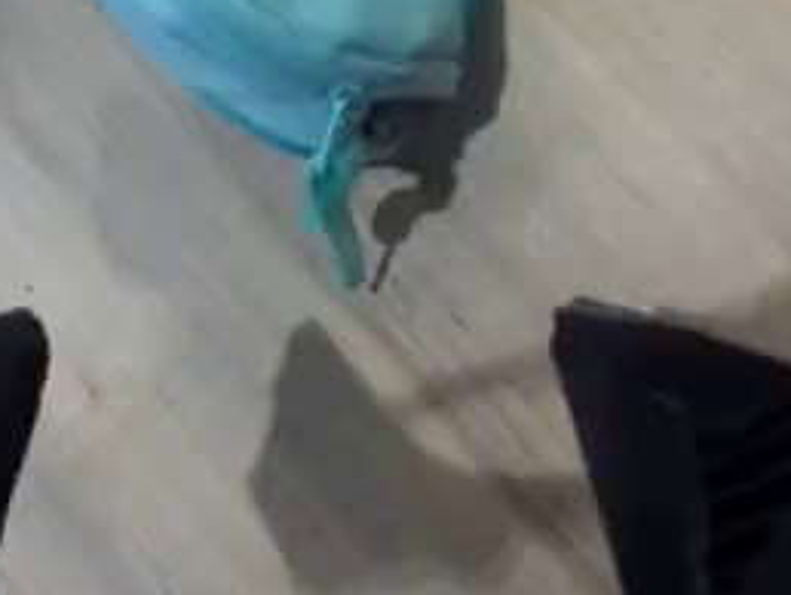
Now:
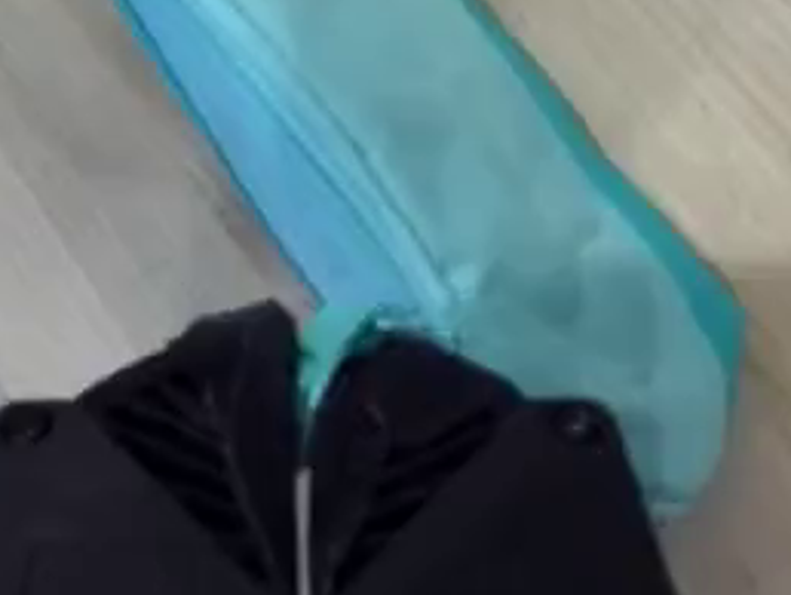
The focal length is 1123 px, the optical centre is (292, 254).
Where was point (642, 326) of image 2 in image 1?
out of view
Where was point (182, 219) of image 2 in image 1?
out of view
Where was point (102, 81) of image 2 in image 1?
out of view
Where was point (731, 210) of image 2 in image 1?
out of view
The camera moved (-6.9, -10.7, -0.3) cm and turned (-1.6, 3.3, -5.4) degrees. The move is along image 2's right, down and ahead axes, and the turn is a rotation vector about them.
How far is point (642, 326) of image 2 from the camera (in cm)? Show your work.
Same point in image 1: out of view, so can't triangulate
Depth ≈ 26.0 cm
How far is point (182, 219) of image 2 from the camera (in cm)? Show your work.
Same point in image 1: out of view, so can't triangulate
Depth ≈ 33.9 cm
